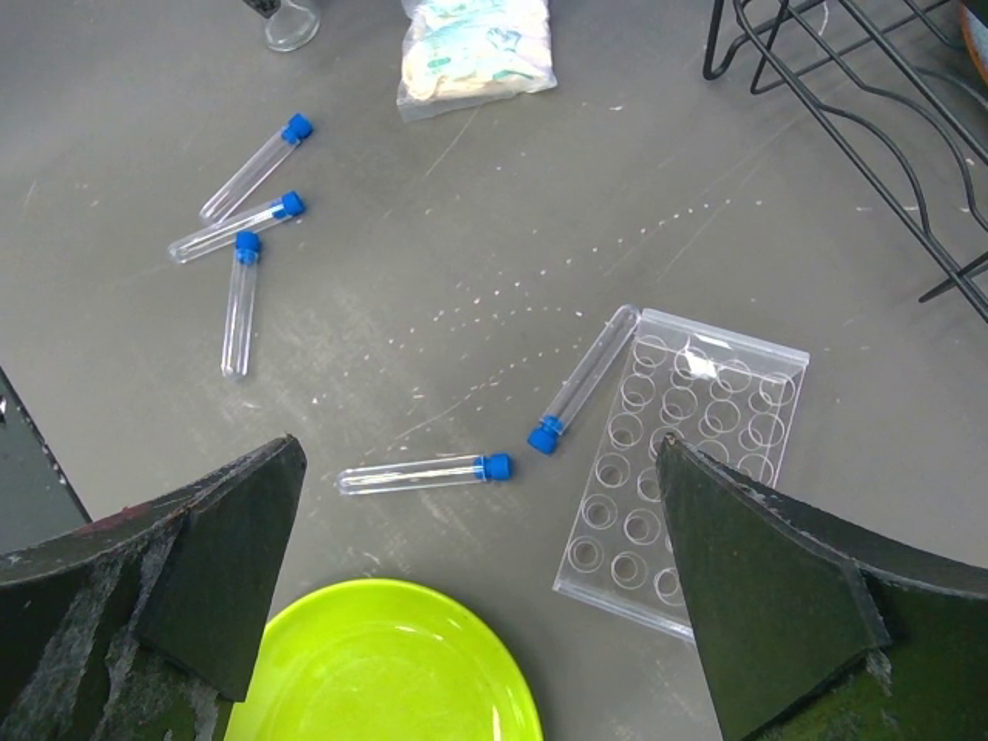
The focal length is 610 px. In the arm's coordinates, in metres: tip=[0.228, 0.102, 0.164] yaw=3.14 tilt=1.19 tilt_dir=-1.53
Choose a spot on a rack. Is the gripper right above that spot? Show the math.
Rack: pixel (948, 107)
Going straight down, the gripper lands at: (518, 514)
Offset right in the picture: about 0.234 m
Offset up in the picture: about 0.209 m
Picture right, in the arm's axes = (cos(yaw), sin(yaw)) = (cos(3.14), sin(3.14)) = (-1.000, 0.002)
Picture up, in the arm's axes = (-sin(yaw), cos(yaw)) = (-0.002, -1.000)
Move = offset right * picture right + offset up * picture up = 0.234 * (-1.000, 0.002) + 0.209 * (-0.002, -1.000) = (-0.234, -0.209) m
Target = tip + move = (0.228, 0.102) + (-0.234, -0.209) = (-0.006, -0.107) m
Length of the move = sqrt((-0.234)^2 + (-0.209)^2) = 0.314 m
Lined up (within 0.02 m)? 0.314 >= 0.02, so no
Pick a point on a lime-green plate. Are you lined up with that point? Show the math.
Lime-green plate: pixel (372, 659)
Going straight down, the gripper lands at: (518, 514)
Offset right in the picture: about -0.070 m
Offset up in the picture: about -0.067 m
Picture right, in the arm's axes = (cos(yaw), sin(yaw)) = (cos(3.14), sin(3.14)) = (-1.000, 0.002)
Picture up, in the arm's axes = (-sin(yaw), cos(yaw)) = (-0.002, -1.000)
Move = offset right * picture right + offset up * picture up = -0.070 * (-1.000, 0.002) + (-0.067) * (-0.002, -1.000) = (0.070, 0.067) m
Target = tip + move = (0.228, 0.102) + (0.070, 0.067) = (0.298, 0.169) m
Length of the move = sqrt(0.070^2 + 0.067^2) = 0.097 m
Lined up (within 0.02 m)? 0.097 >= 0.02, so no
